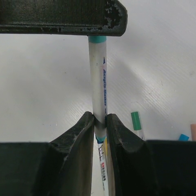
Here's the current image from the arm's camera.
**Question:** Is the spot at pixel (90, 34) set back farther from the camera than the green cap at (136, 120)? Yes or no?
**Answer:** no

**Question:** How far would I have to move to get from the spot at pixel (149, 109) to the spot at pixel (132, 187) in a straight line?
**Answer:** roughly 23.1 cm

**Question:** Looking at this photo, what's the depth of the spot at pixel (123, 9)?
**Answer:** roughly 8.1 cm

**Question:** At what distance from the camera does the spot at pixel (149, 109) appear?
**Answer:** roughly 26.5 cm

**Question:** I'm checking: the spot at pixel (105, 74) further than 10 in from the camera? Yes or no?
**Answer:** no

